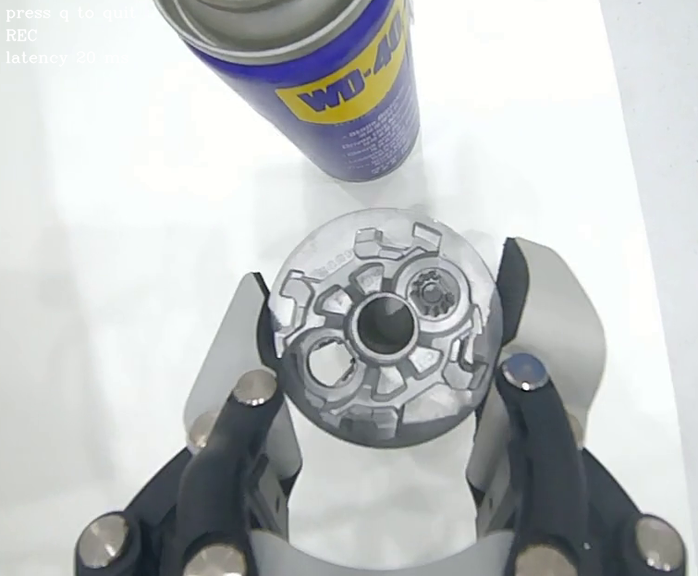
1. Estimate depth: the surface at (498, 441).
In camera coordinates, the surface at (498, 441) has a depth of 8.4 cm.
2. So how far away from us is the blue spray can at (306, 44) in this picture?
The estimated depth of the blue spray can at (306, 44) from the camera is 7.1 cm.
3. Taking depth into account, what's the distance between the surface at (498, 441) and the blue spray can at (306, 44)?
The straight-line distance between the surface at (498, 441) and the blue spray can at (306, 44) is 7.8 cm.
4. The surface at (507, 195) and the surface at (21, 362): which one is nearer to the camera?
Comparing the surface at (507, 195) and the surface at (21, 362), the smaller distance from the camera belongs to the surface at (507, 195).
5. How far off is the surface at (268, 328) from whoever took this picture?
From where the picture was taken, the surface at (268, 328) is about 11.2 cm away.
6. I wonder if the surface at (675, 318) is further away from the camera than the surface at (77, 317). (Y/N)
Y
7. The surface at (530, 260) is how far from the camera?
The z-distance from the camera to the surface at (530, 260) is 10.5 cm.
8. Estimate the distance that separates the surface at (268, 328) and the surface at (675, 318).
Taking depth into account, the surface at (268, 328) and the surface at (675, 318) are 78.1 cm apart.
